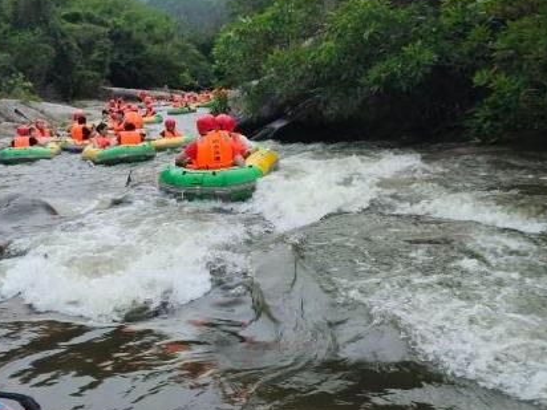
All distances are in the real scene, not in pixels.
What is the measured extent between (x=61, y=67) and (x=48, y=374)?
34026mm

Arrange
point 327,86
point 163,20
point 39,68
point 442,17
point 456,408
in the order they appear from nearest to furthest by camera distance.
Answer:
1. point 456,408
2. point 442,17
3. point 327,86
4. point 39,68
5. point 163,20

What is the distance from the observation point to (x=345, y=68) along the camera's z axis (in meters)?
11.9

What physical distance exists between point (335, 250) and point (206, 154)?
390cm

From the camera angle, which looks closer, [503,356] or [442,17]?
[503,356]

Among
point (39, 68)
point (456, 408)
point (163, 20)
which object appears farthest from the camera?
point (163, 20)

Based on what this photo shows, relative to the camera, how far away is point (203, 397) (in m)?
3.38

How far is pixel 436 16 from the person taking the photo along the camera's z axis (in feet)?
38.6

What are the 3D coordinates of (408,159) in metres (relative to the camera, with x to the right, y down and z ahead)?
(2.07, -0.70, 10.39)

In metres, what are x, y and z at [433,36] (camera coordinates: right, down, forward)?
(2.62, -2.76, 11.09)

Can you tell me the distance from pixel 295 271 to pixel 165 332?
1.34 m

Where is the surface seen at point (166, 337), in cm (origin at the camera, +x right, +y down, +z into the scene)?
(-68, 84, 418)

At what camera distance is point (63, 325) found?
4.45 m

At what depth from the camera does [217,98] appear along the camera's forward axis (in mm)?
16424

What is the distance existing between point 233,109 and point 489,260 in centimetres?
1161

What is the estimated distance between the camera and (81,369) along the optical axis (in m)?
3.72

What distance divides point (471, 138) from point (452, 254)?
276 inches

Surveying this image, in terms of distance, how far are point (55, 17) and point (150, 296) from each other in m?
34.4

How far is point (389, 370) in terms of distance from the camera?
3568mm

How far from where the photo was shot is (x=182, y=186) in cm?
870

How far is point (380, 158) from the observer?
427 inches

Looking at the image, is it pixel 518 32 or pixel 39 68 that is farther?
pixel 39 68

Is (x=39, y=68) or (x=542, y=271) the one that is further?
(x=39, y=68)
